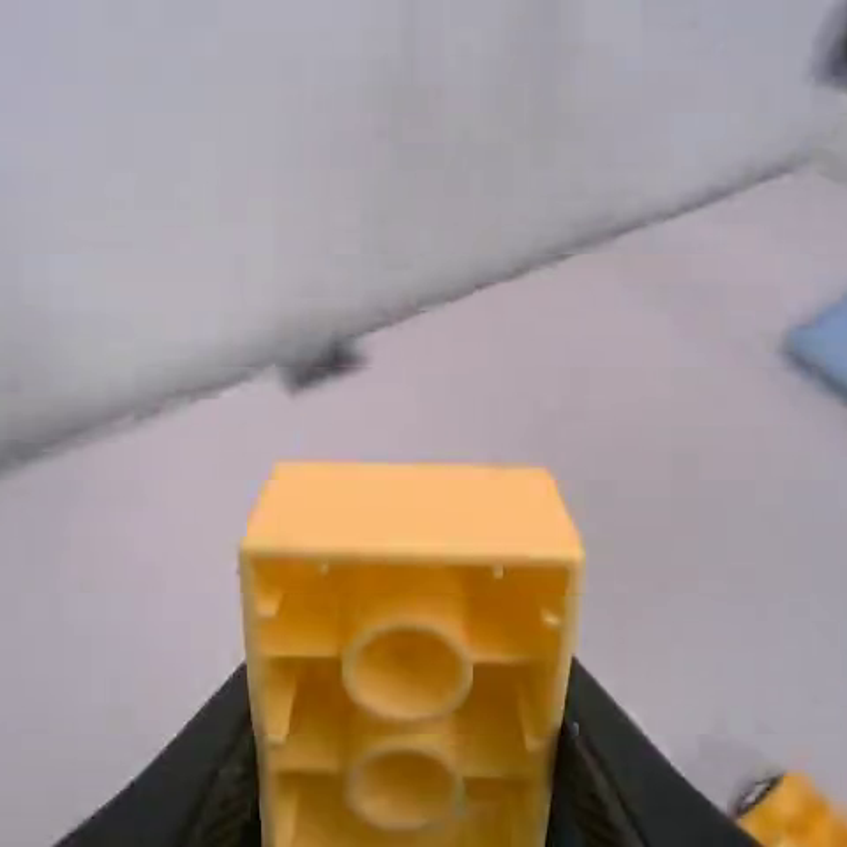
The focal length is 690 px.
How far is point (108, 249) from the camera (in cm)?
38.0
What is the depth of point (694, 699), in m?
0.372
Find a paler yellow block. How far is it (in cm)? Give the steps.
Pixel: (410, 590)
Edge pixels: (247, 655), (569, 655)
Span in the image = 569 - 247 = 322 px
Real span ≈ 3.3 cm
Distance from the camera = focal length · real span / span in the image = 690 · 3.3 / 322 = 7.1 cm
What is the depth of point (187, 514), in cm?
39.5
